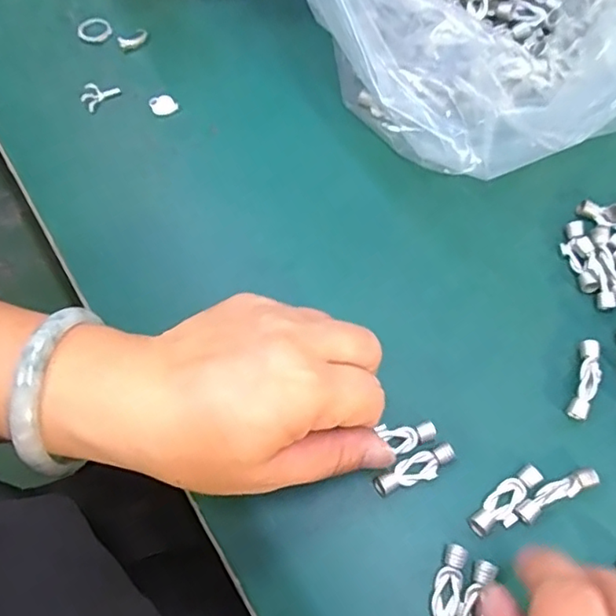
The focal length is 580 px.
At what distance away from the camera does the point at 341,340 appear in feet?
0.749

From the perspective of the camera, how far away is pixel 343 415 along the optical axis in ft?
0.709

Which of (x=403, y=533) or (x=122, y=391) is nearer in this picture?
(x=122, y=391)

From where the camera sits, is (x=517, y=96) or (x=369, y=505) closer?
(x=369, y=505)

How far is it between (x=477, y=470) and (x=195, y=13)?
327 mm

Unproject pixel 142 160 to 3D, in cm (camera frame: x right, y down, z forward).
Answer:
(-9.5, -8.4, 33.2)

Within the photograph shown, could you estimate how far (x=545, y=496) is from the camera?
24.8 cm

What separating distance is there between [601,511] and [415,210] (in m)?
0.170

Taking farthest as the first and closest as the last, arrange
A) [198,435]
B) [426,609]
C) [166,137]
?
[166,137] → [426,609] → [198,435]

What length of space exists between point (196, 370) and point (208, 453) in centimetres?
3.0

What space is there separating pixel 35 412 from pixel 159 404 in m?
0.047

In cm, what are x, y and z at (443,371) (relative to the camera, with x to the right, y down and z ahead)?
(6.6, 3.1, 28.2)

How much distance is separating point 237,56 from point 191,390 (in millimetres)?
239

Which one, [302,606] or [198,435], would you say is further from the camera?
[302,606]

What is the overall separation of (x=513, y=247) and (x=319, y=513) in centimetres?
16.7

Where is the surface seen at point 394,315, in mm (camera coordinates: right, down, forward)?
(44, 4, 294)

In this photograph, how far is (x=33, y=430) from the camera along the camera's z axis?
21.2 centimetres

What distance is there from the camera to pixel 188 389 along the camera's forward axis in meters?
0.208

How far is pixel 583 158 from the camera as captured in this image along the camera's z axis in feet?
1.059

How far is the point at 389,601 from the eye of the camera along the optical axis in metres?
0.242

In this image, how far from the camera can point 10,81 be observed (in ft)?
1.195

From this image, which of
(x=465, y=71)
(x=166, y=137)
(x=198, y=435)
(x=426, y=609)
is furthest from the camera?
(x=166, y=137)

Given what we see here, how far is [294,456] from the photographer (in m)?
0.224
